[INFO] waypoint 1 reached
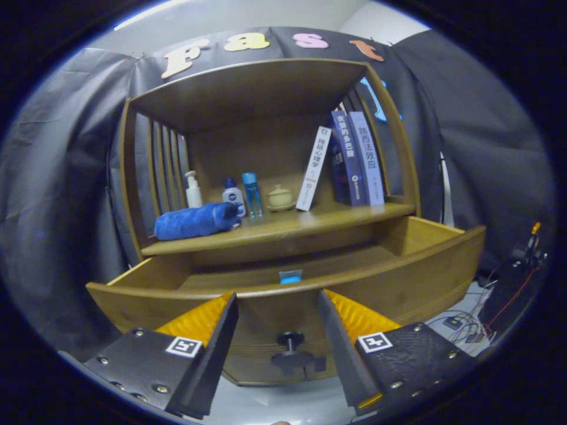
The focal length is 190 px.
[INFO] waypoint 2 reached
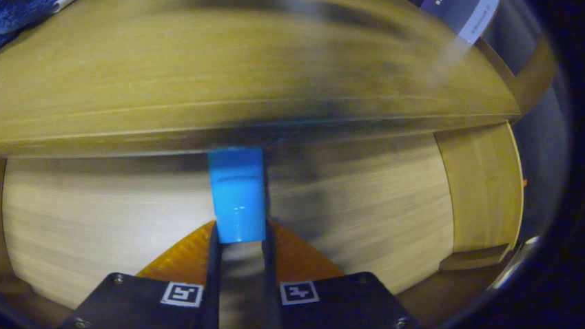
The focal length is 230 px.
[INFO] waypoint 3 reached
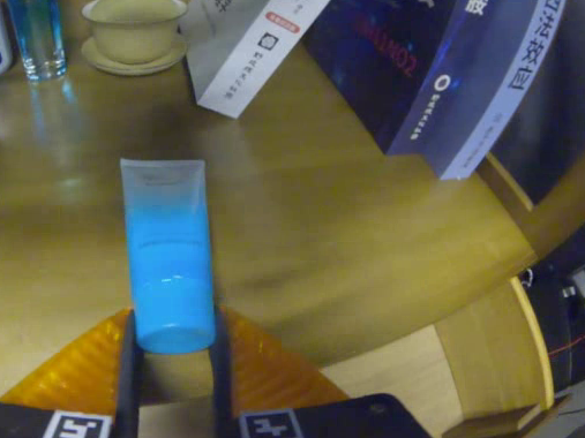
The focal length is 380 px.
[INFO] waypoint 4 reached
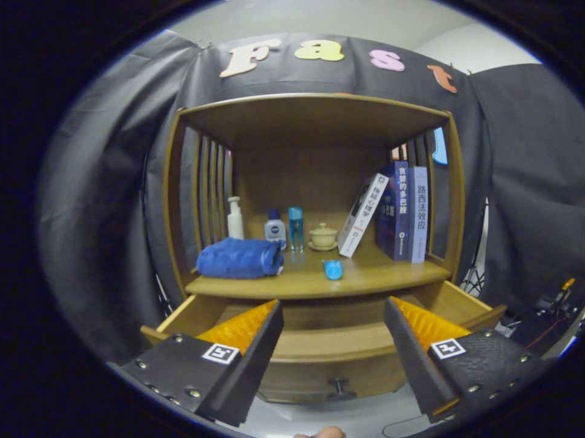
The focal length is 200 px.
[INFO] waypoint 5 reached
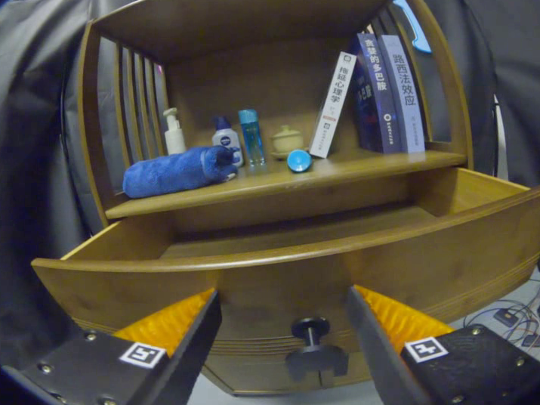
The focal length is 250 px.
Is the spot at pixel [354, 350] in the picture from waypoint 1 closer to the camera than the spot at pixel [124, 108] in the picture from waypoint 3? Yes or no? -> yes
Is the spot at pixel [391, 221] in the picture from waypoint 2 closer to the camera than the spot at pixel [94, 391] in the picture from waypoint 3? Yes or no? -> no
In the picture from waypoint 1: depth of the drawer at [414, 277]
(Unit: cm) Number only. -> 14.6
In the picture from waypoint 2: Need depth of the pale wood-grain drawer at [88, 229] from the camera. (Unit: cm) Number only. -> 11.3
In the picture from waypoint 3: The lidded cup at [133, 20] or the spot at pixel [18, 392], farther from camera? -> lidded cup at [133, 20]
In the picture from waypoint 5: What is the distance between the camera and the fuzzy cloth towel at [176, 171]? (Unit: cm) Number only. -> 34.2
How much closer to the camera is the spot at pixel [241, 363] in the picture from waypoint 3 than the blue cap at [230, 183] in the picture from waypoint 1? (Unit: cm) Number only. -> 47.0
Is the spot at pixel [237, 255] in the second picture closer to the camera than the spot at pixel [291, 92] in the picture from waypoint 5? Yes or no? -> yes
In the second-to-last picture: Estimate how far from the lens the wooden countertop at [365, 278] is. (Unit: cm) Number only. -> 34.4
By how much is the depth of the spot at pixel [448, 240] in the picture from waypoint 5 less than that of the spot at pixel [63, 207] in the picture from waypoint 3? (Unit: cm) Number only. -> 4.5
